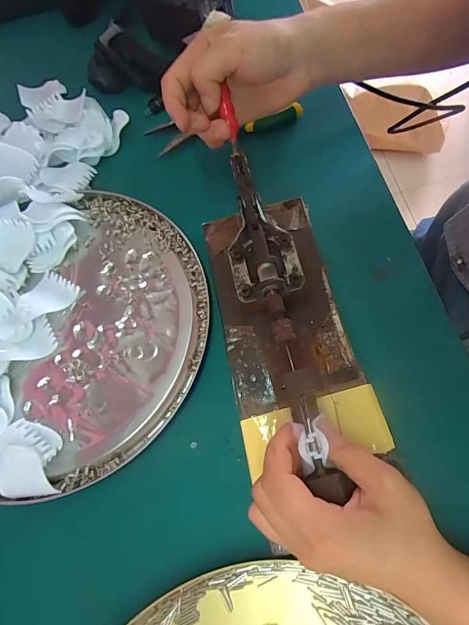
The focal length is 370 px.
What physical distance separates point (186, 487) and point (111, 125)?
36.6 centimetres

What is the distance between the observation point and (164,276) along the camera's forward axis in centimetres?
34.6

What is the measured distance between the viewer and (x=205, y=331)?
326mm

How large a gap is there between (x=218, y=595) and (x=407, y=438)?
173mm

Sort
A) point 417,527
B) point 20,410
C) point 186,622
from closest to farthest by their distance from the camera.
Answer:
point 417,527
point 186,622
point 20,410

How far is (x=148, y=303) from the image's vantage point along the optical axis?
13.34 inches

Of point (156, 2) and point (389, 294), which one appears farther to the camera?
point (156, 2)

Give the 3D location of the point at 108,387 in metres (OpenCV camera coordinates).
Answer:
(-0.097, 0.062, 0.320)

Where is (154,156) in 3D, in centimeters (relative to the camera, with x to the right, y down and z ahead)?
(-7.5, -15.8, 39.6)

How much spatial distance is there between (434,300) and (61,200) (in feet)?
1.156

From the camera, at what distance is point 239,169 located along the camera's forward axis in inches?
11.66

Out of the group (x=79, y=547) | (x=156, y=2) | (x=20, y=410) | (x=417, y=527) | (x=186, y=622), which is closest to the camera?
(x=417, y=527)

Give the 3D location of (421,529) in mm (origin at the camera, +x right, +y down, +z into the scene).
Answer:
(107, 124, 192)

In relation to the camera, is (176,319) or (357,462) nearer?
(357,462)

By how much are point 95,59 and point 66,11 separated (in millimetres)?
151

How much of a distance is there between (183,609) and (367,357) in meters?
0.220

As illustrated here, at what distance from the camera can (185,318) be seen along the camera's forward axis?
0.328 metres

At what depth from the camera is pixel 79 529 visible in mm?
297

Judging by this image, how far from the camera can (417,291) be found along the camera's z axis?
29.8cm

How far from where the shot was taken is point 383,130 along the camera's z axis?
1.158 m

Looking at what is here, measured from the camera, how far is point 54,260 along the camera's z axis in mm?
368

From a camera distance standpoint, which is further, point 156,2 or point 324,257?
point 156,2

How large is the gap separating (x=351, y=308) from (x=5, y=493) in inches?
11.83
